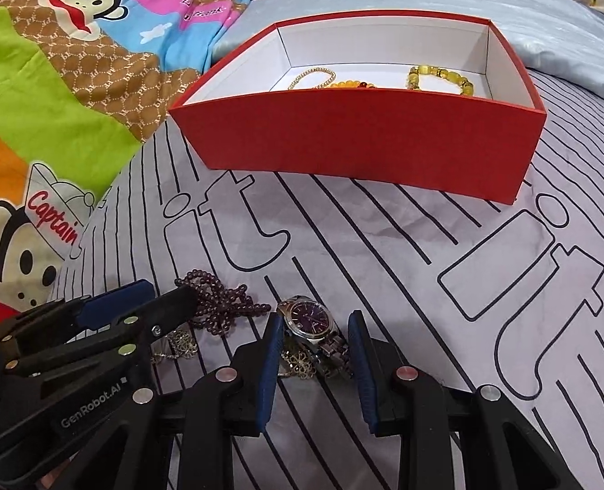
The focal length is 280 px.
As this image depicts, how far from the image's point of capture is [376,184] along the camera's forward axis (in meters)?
0.163

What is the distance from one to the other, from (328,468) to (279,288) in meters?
0.096

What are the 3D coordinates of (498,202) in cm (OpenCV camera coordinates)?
(11.4, -2.6, 13.3)

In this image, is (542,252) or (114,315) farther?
(114,315)

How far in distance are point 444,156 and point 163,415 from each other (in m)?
0.159

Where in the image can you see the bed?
(404,265)

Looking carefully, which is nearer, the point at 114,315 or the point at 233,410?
the point at 233,410

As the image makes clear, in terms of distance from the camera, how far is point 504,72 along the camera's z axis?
13.4 cm

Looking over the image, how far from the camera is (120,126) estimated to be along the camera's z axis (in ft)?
1.052

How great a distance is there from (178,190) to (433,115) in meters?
0.199

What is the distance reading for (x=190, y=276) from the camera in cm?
16.4

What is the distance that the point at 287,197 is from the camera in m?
0.178

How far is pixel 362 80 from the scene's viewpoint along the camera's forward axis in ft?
0.764

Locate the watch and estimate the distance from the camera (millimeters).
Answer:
(311,331), 120 millimeters

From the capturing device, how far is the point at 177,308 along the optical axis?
0.430 ft

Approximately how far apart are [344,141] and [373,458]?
6.23 inches

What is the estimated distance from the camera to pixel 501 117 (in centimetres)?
9.0

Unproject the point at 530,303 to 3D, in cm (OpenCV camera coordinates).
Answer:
(11.2, 2.8, 10.2)

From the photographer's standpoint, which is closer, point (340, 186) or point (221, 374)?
point (221, 374)
